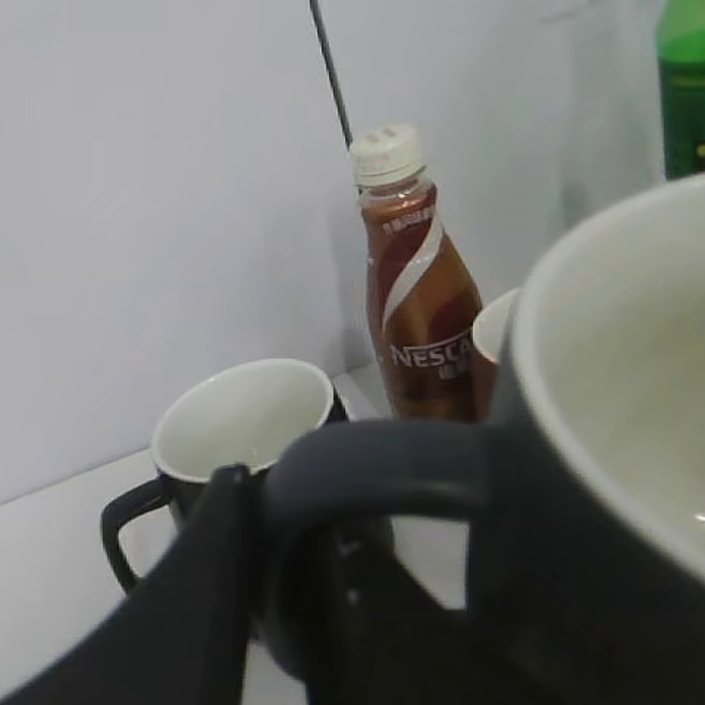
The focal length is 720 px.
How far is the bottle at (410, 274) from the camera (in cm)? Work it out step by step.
True span ≈ 4.6 cm
Edge pixels: (368, 279), (466, 269)
Apparent span = sqrt((466 - 368)^2 + (279 - 269)^2) = 99 px
Distance from the camera = focal length * true span / apparent span = 720 * 4.6 / 99 = 33.5 cm
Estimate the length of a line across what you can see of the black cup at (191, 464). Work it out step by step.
True span ≈ 11.2 cm
Edge pixels: (103, 534), (315, 366)
Apparent span = sqrt((315 - 103)^2 + (534 - 366)^2) = 270 px
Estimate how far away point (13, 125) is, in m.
0.378
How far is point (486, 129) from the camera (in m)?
0.429
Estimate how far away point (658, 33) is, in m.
0.338
